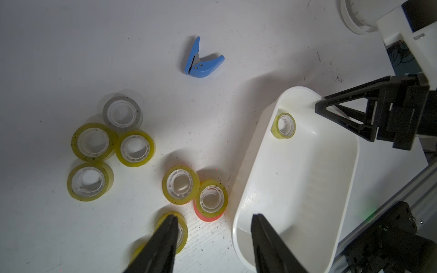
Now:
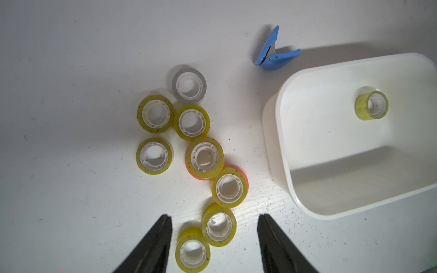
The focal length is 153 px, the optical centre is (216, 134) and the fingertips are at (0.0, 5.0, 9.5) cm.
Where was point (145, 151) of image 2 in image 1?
[78, 178]
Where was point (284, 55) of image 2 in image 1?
[209, 62]
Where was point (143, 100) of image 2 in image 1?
[80, 128]
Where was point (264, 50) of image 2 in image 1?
[188, 61]
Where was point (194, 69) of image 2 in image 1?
[125, 97]
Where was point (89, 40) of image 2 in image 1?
out of view
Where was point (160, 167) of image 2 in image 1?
[98, 191]
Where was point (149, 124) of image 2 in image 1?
[85, 152]
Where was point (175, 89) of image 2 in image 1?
[107, 120]
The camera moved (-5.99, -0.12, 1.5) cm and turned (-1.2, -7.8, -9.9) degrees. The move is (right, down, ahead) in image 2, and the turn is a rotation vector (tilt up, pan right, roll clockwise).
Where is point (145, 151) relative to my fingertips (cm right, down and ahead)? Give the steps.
Match in image 1: (78, 178)
Lens distortion: small
Without the rotation = (78, 178) rotated by (1.2, 7.8, 9.9) degrees = (108, 150)
Shift in x = 108 − 145 = -37 px
Pixels from centre = 108 − 216 = -108 px
Depth = (focal length × move right − pixels from centre × move ahead) / shift = (153 × (-5.99) − (-108) × 1.5) / (-37) = (-916.47 − (-162)) / (-37) = -754.47 / (-37) = 20.4 cm
Right of the camera = (x − centre x) × depth / focal length = (145 − 216) × 20.4 / 153 = -9.5 cm
Down from the camera = (y − centre y) × depth / focal length = (151 − 134) × 20.4 / 153 = 2.3 cm
Offset = (right, down, depth) − fingertips = (-9.5, 2.3, 20.4) − (0.0, 5.0, 9.5) = (-9.5, -2.7, 10.9) cm
Between the fingers? no
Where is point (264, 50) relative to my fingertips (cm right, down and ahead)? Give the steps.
Match in image 1: (188, 61)
Lens distortion: small
Without the rotation = (188, 61) rotated by (1.2, 7.8, 9.9) degrees = (222, 56)
Shift in x = 222 − 264 = -42 px
Pixels from centre = 222 − 216 = 6 px
Depth = (focal length × move right − pixels from centre × move ahead) / shift = (153 × (-5.99) − 6 × 1.5) / (-42) = (-916.47 − 9) / (-42) = -925.47 / (-42) = 22.0 cm
Right of the camera ≈ 6.8 cm
Down from the camera ≈ -11.2 cm
Offset = (right, down, depth) − fingertips = (6.8, -11.2, 22.0) − (0.0, 5.0, 9.5) = (6.8, -16.2, 12.5) cm
Between the fingers? no
